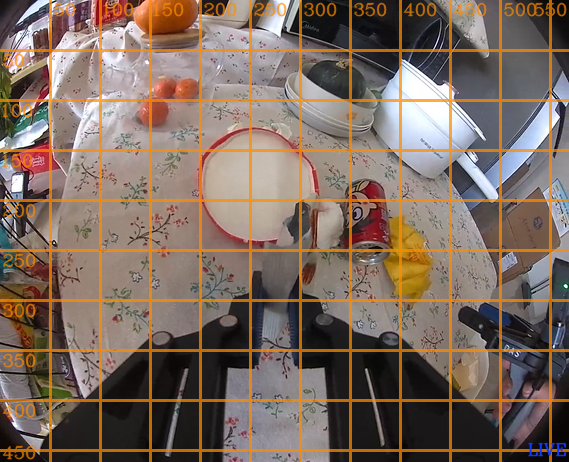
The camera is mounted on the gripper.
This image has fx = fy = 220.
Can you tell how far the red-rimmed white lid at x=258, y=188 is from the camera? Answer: 8.2 inches.
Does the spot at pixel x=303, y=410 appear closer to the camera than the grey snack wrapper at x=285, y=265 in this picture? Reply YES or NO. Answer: NO.
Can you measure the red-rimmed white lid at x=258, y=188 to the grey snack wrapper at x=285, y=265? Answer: 5.1 inches.
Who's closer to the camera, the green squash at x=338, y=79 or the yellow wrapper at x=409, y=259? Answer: The yellow wrapper.
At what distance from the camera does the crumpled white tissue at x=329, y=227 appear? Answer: 8.1 inches.
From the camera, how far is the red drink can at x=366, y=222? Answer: 8.0 inches.
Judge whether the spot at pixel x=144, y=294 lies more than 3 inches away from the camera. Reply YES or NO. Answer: YES.
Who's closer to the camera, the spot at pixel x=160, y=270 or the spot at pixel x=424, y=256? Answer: The spot at pixel x=160, y=270.
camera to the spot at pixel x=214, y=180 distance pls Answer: 8.1 inches.
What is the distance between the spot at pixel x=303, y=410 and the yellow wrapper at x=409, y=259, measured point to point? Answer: 7.9 inches.
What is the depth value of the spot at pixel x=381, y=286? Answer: 8.8 inches.
